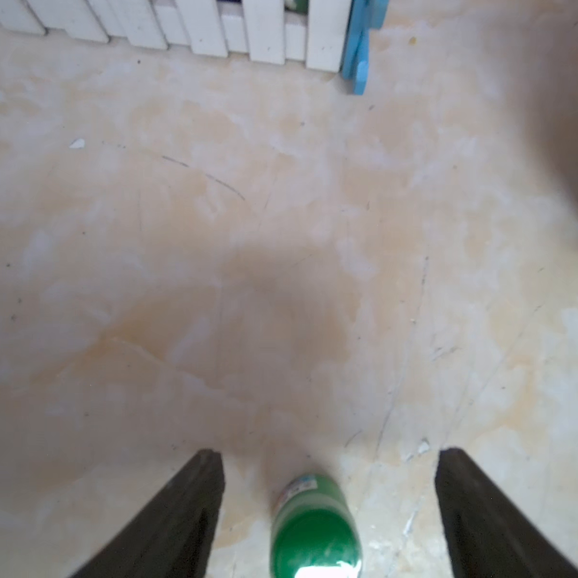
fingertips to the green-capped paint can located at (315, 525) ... 0.03 meters.
